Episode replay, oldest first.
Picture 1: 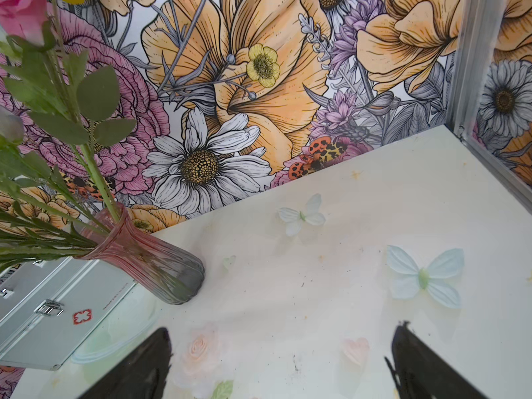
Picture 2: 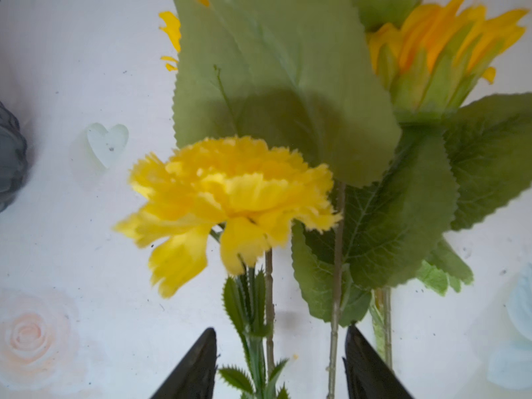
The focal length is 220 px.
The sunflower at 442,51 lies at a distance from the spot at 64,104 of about 25.3 cm.
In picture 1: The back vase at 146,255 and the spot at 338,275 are 33.7 cm apart.
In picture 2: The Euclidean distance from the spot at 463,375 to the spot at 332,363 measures 10.9 cm.
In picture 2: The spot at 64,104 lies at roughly 19.2 cm from the camera.
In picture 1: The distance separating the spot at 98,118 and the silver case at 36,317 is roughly 44.6 cm.
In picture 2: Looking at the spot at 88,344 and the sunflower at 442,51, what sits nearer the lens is the sunflower at 442,51.
